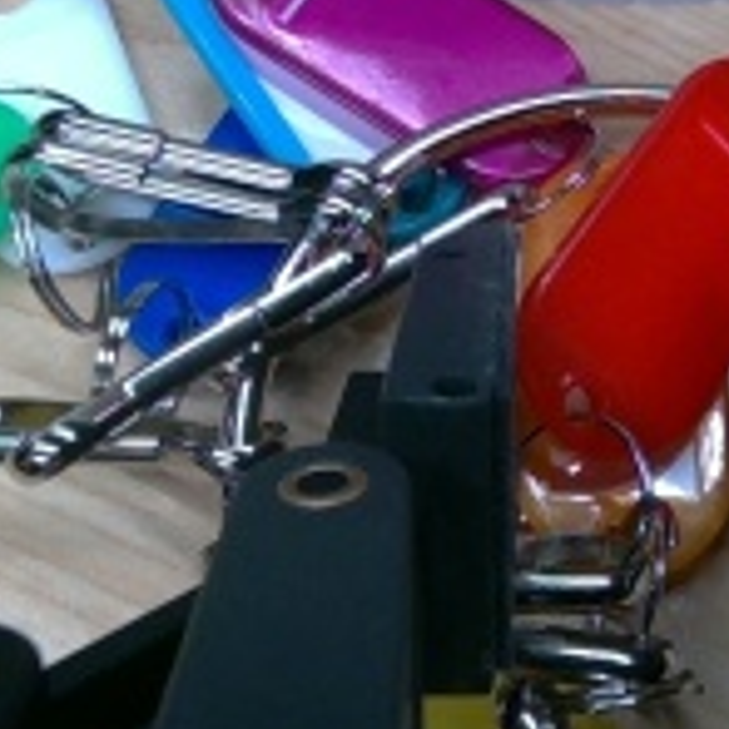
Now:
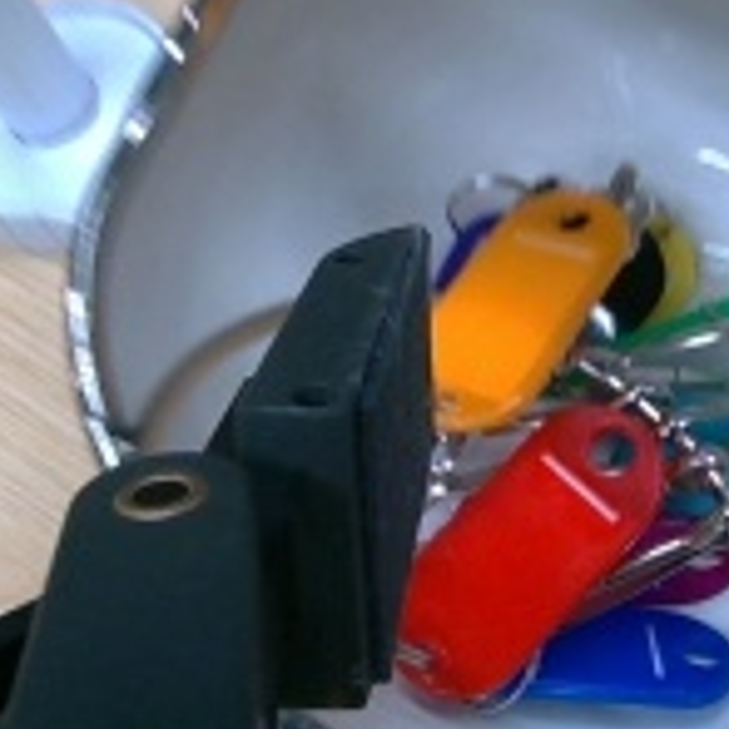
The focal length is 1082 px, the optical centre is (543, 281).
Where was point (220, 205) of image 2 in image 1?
out of view
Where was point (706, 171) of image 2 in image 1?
out of view
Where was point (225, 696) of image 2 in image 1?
on the gripper
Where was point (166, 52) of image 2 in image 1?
out of view
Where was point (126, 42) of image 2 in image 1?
out of view
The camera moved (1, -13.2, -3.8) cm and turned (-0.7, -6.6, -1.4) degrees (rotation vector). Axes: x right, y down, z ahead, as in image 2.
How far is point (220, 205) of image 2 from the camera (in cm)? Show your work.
Same point in image 1: out of view, so can't triangulate
Depth ≈ 14.7 cm
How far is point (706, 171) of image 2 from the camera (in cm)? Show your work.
Same point in image 1: out of view, so can't triangulate
Depth ≈ 17.7 cm
